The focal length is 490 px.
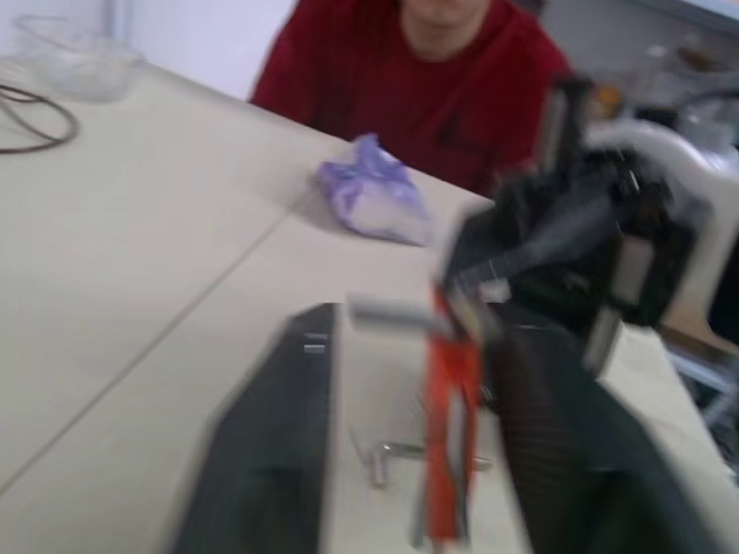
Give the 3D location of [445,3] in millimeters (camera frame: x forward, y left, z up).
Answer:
(612, -96, 348)

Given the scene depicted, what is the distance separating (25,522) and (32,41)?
466 millimetres

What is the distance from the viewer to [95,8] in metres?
0.825

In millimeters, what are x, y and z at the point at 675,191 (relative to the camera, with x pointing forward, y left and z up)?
(136, -86, 24)

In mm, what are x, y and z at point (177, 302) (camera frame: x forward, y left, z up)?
(306, 122, -16)

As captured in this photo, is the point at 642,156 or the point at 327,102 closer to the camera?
the point at 642,156

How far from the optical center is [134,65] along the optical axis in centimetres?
53.6

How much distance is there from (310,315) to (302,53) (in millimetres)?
742

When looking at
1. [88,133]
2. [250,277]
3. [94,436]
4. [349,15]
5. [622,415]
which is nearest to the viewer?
[622,415]

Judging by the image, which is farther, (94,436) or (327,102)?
(327,102)

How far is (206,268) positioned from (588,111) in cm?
26.8

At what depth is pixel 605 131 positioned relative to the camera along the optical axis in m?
0.148

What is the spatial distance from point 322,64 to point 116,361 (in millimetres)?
621

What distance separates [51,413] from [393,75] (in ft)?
2.148

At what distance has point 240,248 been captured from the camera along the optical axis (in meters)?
0.380

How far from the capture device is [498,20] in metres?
0.697

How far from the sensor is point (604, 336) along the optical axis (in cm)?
15.0

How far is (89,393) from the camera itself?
0.233 metres

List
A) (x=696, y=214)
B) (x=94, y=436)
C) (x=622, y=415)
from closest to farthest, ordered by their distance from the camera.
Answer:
(x=622, y=415)
(x=696, y=214)
(x=94, y=436)

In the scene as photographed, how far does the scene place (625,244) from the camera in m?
0.138

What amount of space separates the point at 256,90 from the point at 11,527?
2.295ft

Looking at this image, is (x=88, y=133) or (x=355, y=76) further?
(x=355, y=76)

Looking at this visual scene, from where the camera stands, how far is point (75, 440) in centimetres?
21.2
